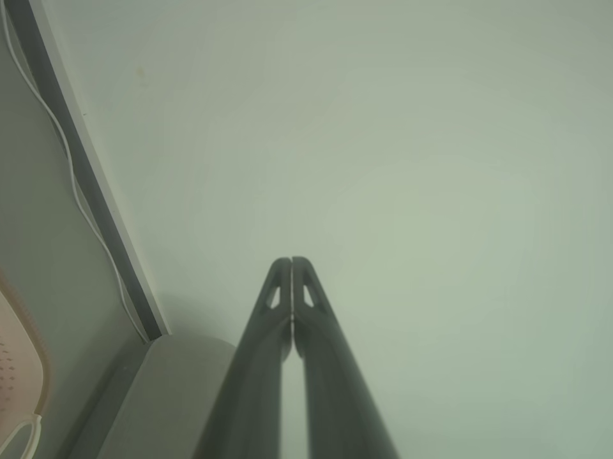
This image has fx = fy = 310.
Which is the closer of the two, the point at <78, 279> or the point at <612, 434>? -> The point at <78, 279>
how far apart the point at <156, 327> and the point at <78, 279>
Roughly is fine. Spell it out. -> Twelve inches
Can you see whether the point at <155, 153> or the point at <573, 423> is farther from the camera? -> The point at <573, 423>
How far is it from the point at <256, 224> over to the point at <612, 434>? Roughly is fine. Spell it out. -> Fifty-five inches
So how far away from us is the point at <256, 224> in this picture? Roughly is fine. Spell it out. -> Twenty-nine inches
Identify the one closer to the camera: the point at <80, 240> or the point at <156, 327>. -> The point at <80, 240>
